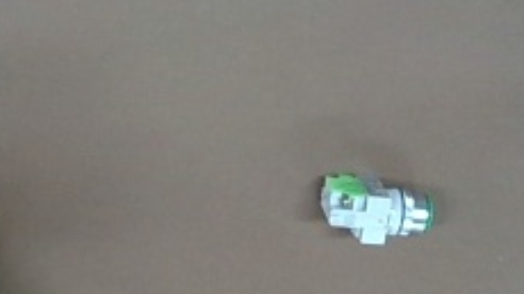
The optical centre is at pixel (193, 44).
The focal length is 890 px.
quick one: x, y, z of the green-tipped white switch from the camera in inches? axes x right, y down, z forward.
(4.1, 3.8, 20.4)
